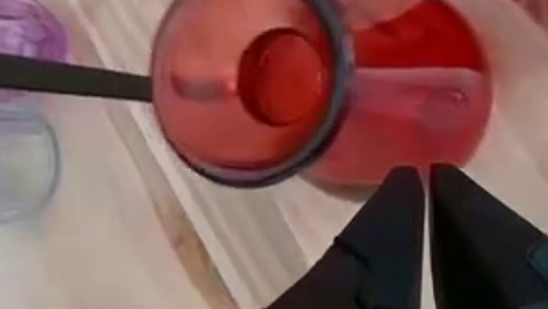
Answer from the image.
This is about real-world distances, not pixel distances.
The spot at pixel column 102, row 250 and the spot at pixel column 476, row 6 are 22.5 centimeters apart.
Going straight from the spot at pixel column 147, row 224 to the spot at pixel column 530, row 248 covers 25.8 centimeters.
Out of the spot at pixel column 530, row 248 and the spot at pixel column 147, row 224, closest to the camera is the spot at pixel column 530, row 248.
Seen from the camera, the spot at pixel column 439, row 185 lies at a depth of 9.2 centimeters.
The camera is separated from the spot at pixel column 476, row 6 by 18.9 centimeters.
